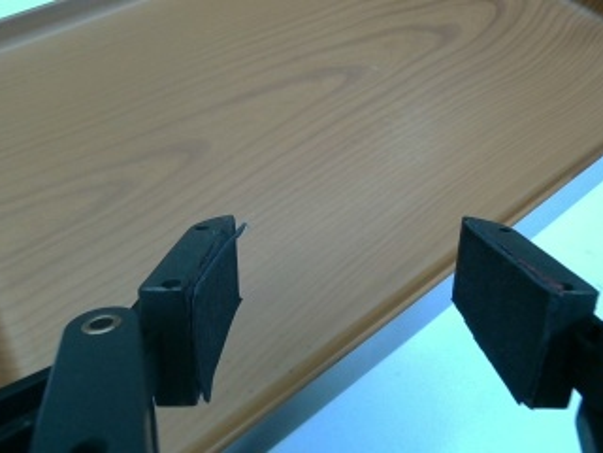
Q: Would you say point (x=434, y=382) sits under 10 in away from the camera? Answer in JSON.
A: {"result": true}
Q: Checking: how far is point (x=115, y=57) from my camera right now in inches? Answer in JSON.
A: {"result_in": 9.4}
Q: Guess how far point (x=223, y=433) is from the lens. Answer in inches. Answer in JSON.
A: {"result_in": 5.5}
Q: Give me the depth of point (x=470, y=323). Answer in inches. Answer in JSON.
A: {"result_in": 3.8}
